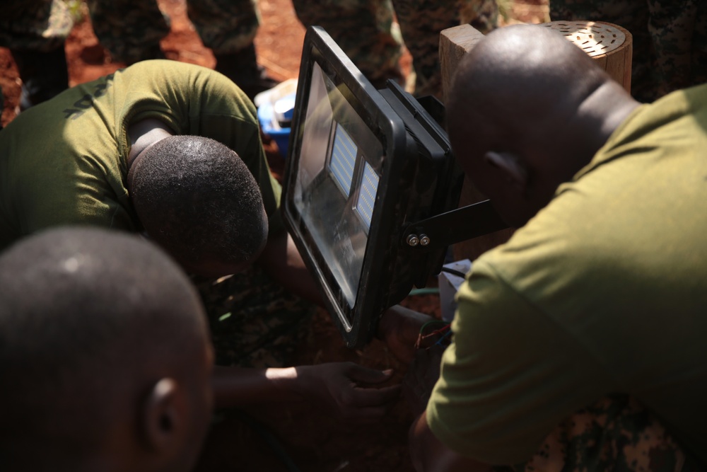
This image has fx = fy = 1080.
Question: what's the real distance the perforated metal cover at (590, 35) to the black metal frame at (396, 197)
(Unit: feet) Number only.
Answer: 1.7

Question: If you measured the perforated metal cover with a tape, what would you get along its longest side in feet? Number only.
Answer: 0.5

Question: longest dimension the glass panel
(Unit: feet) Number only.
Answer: 1.4

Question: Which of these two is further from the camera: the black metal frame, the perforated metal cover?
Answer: perforated metal cover

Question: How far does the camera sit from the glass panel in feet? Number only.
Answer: 5.8

